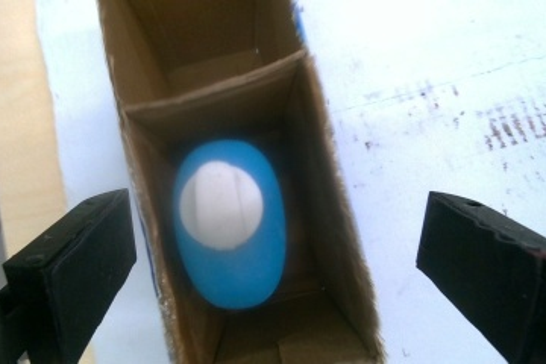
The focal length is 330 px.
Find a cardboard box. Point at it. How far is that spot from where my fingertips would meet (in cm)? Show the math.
Where the fingertips would meet: pixel (270, 204), depth ≈ 11.4 cm
Cardboard box: pixel (213, 69), depth ≈ 33.1 cm
Forward = object depth - fingertip depth = 33.1 - 11.4 = 21.7 cm
Right of the fingertips ≈ -4.0 cm
Down from the fingertips ≈ -12.2 cm
Distance = √(forward² + right² + down²) = √(21.7² + (-4.0)² + (-12.2)²) = 25.2 cm
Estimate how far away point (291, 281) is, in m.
0.304
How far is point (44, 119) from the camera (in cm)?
35.6
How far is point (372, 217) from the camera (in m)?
0.312
